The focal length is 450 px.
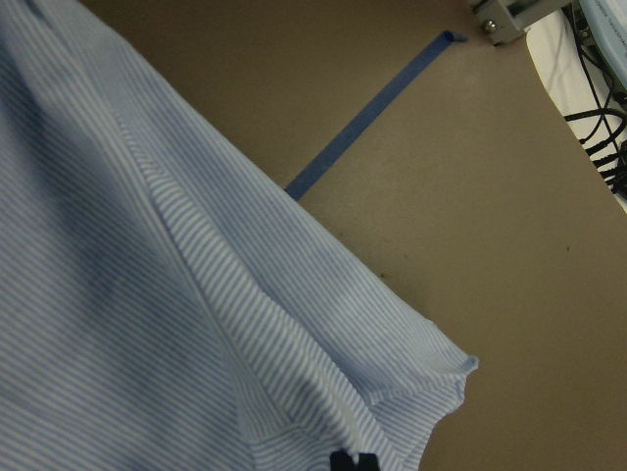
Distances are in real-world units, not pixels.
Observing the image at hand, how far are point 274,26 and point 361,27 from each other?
0.060 m

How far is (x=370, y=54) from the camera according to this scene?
283mm

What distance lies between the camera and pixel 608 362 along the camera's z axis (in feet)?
1.195

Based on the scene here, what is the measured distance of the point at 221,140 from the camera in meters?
0.208

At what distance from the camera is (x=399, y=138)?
11.31 inches

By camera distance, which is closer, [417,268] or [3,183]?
[3,183]

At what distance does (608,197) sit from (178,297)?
1.196 feet

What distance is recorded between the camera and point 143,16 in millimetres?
222

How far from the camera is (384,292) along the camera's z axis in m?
0.221

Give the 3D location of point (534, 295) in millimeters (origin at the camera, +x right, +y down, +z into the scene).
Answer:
(161, 45, 331)

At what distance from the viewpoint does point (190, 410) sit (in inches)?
8.16

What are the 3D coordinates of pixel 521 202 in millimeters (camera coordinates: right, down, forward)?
(152, -23, 334)

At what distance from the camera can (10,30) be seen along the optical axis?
17.6 centimetres

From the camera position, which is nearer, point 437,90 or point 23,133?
point 23,133

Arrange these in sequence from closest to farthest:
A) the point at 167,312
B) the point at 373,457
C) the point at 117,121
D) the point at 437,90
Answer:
1. the point at 373,457
2. the point at 117,121
3. the point at 167,312
4. the point at 437,90

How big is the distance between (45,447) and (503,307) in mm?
276

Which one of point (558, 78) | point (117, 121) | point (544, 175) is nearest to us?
point (117, 121)

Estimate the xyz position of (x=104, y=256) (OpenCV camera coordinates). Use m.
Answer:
(-0.092, 0.010, 0.198)

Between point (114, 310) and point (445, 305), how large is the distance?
7.70 inches

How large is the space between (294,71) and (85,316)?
167mm

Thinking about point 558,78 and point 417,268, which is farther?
point 558,78

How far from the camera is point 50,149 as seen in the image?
188 millimetres

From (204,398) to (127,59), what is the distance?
157 millimetres
